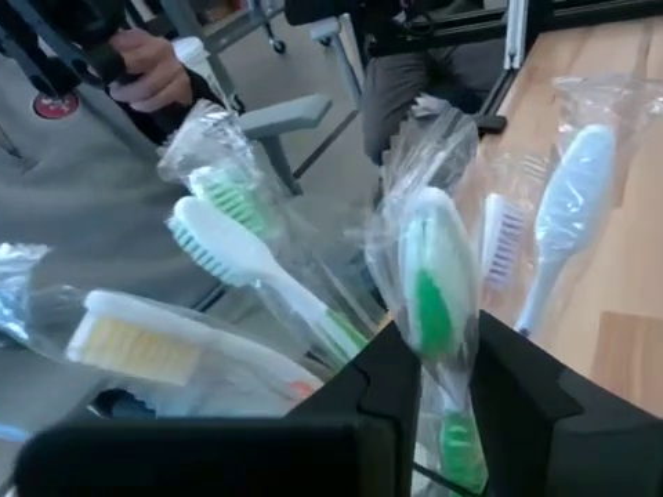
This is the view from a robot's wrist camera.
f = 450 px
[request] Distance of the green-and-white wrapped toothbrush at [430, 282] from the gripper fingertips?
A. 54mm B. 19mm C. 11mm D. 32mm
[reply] D
